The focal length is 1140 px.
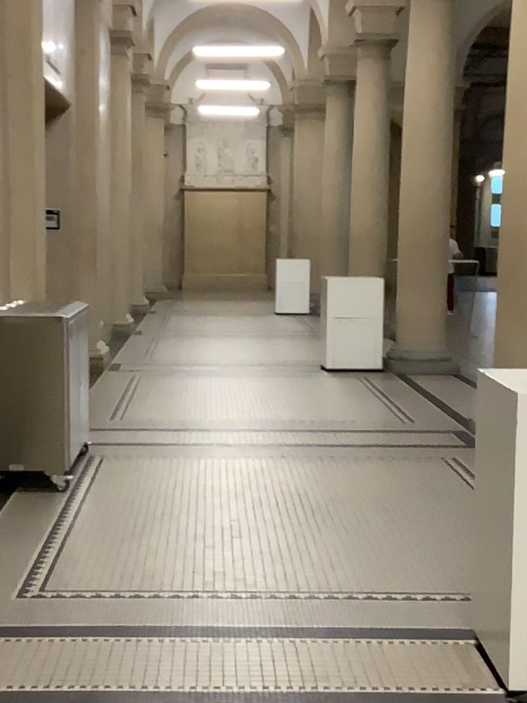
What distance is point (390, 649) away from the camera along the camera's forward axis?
406 cm

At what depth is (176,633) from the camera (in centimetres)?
417

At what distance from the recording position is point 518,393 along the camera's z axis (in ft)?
12.0

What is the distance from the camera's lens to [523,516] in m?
3.61

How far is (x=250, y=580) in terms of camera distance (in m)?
4.79
